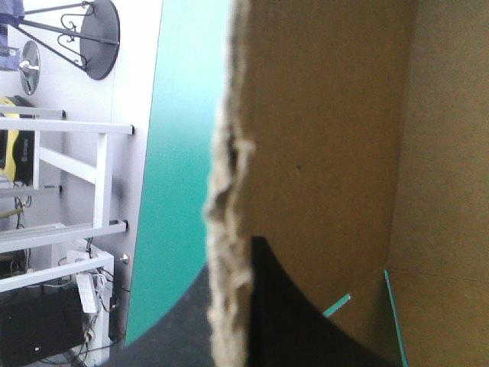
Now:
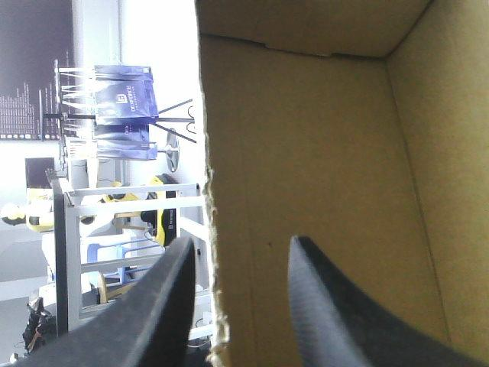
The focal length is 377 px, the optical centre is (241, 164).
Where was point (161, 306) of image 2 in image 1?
on the gripper
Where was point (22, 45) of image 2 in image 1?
out of view
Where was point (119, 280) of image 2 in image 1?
out of view
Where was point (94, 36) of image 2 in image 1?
out of view
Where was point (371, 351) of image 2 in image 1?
on the gripper
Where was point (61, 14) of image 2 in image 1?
out of view
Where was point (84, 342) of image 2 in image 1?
on the gripper
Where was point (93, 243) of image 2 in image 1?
out of view
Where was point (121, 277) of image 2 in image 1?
out of view
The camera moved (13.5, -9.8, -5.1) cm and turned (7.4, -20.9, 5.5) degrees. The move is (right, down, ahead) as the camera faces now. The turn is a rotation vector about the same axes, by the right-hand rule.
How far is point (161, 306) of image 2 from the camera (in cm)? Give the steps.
Same point in image 1: it moves with the camera, so can't triangulate
Depth by eye ≈ 7.8 cm
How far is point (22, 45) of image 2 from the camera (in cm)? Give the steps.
Same point in image 1: out of view, so can't triangulate
Depth by eye ≈ 402.3 cm
